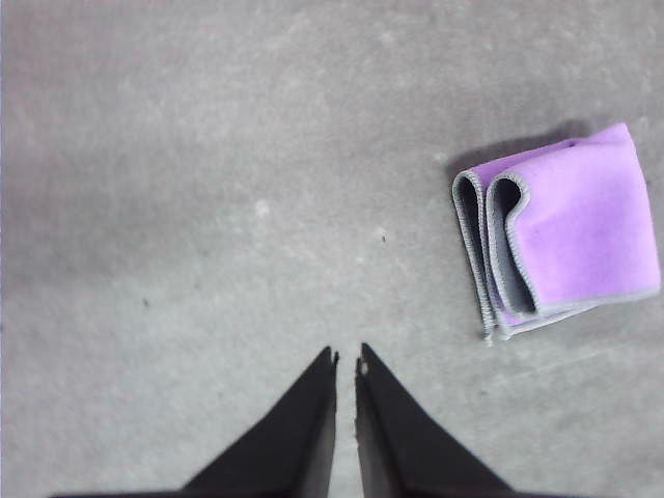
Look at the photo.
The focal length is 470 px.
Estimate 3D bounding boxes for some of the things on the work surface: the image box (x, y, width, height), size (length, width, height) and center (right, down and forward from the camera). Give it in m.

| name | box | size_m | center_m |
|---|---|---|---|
| folded purple cloth | [452, 123, 209, 215] | [0.139, 0.120, 0.046] | [0.163, -0.014, 0.314] |

